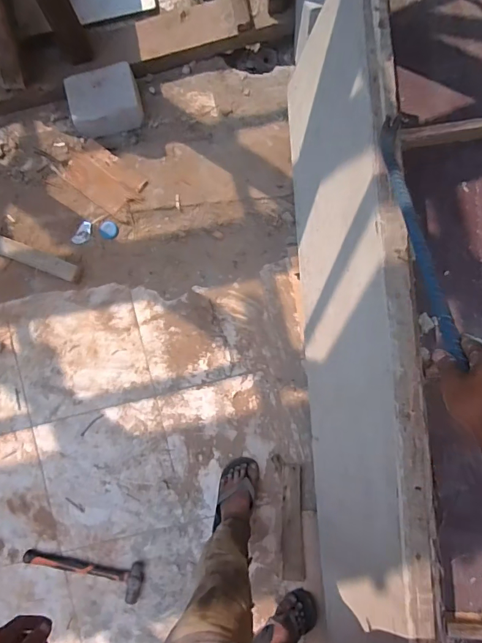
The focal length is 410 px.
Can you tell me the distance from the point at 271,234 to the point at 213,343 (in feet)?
1.227

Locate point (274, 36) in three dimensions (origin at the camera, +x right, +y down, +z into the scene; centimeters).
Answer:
(9.6, -81.9, 129.3)

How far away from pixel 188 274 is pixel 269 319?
0.917 ft

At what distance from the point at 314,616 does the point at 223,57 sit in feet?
5.664

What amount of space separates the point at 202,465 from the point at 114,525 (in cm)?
32.8

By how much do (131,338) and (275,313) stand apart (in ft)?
1.474

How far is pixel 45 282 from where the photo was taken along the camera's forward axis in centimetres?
127.2

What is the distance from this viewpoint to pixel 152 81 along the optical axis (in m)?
1.323

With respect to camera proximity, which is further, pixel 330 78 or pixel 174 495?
pixel 174 495

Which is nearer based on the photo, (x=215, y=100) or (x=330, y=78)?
(x=330, y=78)

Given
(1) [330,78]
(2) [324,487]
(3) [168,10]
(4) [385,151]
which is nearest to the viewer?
(4) [385,151]

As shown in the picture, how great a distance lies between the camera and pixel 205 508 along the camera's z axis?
46.29 inches

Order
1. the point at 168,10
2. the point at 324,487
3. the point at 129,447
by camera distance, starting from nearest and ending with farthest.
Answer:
1. the point at 324,487
2. the point at 129,447
3. the point at 168,10

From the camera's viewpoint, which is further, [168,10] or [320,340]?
[168,10]

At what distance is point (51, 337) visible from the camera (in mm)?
1253

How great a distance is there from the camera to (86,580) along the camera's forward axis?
114.0 centimetres

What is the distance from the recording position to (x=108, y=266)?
4.251 feet

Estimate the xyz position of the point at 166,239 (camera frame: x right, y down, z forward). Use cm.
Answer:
(-23.3, -24.3, 128.7)

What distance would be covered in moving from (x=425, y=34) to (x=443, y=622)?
1.494m

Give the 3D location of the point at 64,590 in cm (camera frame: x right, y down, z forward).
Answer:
(-53.6, 81.5, 113.1)

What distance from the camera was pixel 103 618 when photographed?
1.114 m

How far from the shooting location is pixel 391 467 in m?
0.752

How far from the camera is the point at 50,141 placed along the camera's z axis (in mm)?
1321
